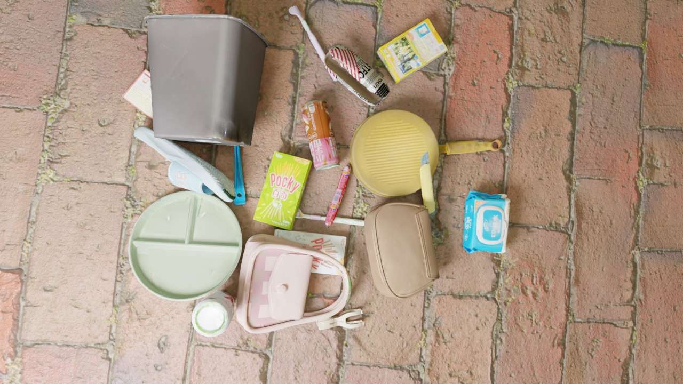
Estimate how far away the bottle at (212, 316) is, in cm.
95.0
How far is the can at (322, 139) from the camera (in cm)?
106.4
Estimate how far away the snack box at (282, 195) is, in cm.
105.2
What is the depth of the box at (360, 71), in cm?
109.0
